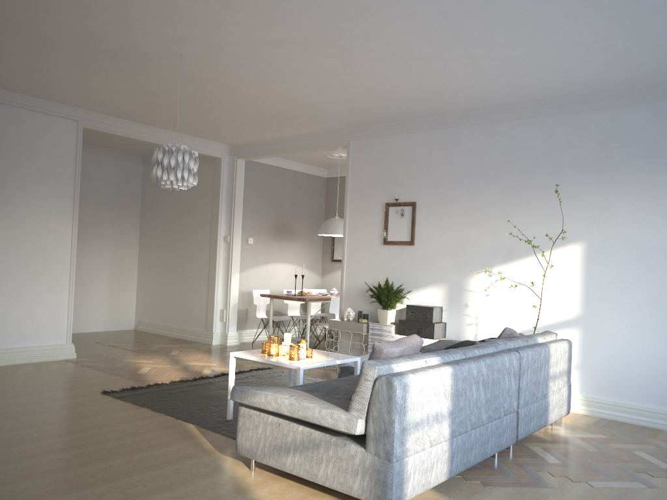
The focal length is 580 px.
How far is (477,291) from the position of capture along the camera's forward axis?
572 centimetres

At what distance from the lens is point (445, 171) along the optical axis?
19.7 feet

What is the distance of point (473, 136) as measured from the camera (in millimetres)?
5810

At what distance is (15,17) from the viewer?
3.96 m

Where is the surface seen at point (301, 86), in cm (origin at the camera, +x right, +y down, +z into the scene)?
(-29, -156, 522)

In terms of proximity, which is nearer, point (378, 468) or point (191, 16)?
point (378, 468)

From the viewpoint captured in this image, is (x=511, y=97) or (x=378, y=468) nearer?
(x=378, y=468)

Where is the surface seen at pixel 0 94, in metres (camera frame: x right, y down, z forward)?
(-3.34, -1.65, 5.80)

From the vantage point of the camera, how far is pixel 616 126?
16.3 feet

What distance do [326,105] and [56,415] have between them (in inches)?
145

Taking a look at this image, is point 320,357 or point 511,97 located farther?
point 511,97

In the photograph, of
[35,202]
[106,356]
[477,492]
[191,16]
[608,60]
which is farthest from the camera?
[106,356]

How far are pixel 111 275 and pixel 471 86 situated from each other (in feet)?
20.9

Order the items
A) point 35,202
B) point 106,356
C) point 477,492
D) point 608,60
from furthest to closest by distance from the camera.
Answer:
point 106,356
point 35,202
point 608,60
point 477,492

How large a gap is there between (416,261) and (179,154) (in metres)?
2.84

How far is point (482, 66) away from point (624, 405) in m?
3.02

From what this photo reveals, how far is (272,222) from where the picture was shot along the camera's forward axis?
887 centimetres

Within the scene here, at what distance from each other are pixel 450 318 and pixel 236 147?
3936mm

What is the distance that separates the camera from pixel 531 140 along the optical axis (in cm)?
544

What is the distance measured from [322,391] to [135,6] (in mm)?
2708

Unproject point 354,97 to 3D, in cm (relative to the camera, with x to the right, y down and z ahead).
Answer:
(20, -153, 548)

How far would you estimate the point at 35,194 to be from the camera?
20.2 feet

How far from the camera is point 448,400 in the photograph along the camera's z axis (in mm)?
3010
